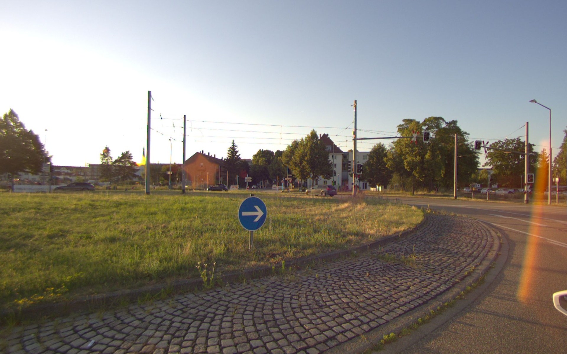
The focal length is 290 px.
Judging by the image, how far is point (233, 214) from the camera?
4964mm

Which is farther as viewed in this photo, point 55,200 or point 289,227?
point 55,200

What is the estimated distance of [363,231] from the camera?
7428 mm

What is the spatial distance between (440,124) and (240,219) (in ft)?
175

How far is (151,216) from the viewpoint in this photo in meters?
8.53

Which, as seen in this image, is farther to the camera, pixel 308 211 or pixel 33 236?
pixel 308 211

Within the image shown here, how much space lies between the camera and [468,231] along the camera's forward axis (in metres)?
8.47

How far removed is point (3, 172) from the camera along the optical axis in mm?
51142

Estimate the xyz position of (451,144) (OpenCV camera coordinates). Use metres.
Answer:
(27.73, -5.54, 48.67)

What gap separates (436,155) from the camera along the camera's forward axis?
51.7m

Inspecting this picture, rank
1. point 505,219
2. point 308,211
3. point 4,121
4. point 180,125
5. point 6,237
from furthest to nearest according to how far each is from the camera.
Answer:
point 4,121 → point 180,125 → point 505,219 → point 308,211 → point 6,237

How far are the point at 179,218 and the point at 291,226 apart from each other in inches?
132

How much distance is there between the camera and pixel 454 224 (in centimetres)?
1005

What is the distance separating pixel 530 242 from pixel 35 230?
11.7 m

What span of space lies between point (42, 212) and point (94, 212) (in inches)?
58.0

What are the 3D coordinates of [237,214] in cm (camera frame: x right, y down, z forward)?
(-84, 59, 508)

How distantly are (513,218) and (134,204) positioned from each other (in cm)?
1627

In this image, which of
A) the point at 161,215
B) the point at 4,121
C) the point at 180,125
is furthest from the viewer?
the point at 4,121

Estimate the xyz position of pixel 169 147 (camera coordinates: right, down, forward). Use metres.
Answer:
(-24.46, -6.47, 61.35)

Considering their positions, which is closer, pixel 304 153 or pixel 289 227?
pixel 289 227

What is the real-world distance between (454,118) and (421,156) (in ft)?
41.1

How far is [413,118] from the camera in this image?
53.5 metres

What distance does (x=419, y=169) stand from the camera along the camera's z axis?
4496 centimetres
